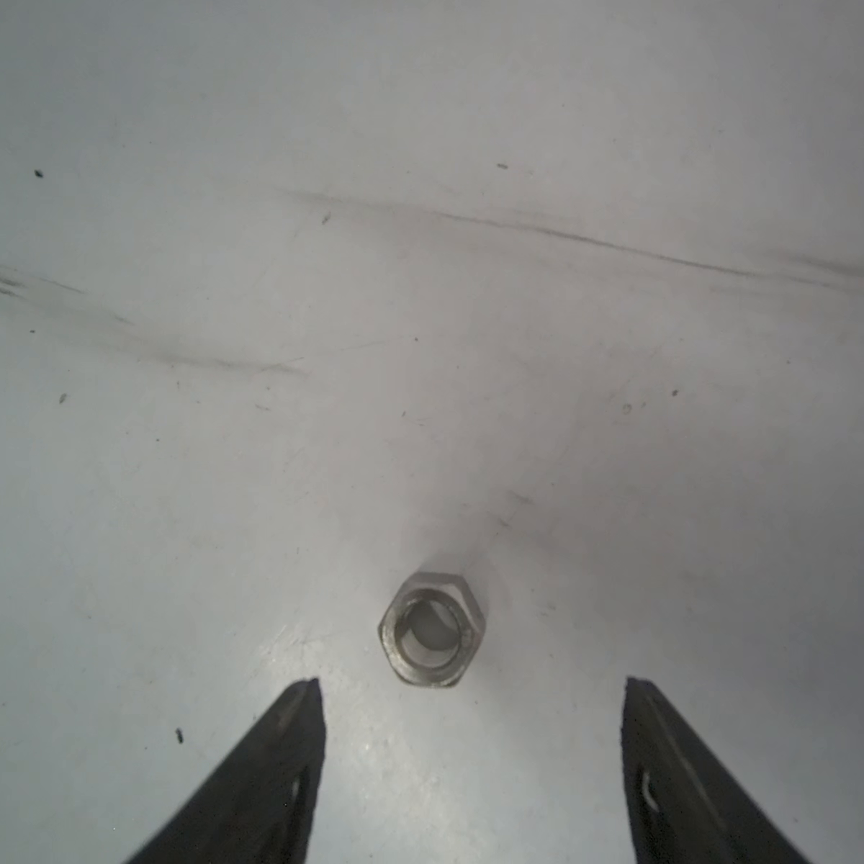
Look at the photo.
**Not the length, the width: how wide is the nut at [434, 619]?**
About 2.4 centimetres, judging by the image.

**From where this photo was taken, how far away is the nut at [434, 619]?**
Around 12.7 centimetres.

